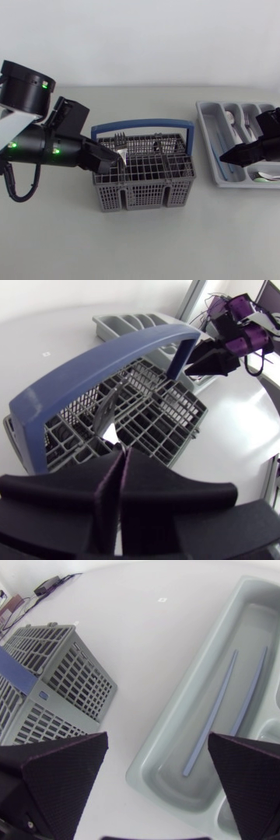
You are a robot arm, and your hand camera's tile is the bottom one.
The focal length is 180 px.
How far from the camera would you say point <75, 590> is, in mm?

599 mm

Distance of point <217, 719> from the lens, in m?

0.185 m

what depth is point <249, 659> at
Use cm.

20.1 cm

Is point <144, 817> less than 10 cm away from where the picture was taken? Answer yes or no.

no

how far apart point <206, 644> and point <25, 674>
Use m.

0.184 m

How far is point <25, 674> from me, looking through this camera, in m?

0.129 m

